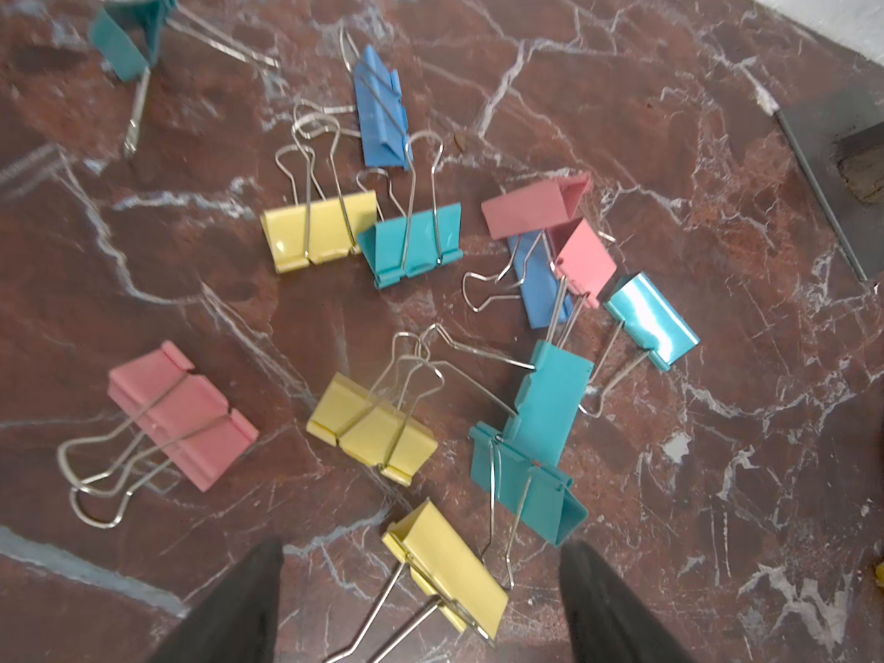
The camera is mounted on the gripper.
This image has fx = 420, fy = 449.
Laterally, the yellow clip at (x=447, y=569) lies away from the gripper tips by 11 mm to the right.
The yellow clip at (x=447, y=569) lies ahead of the gripper tips, along the gripper axis, by 44 mm.
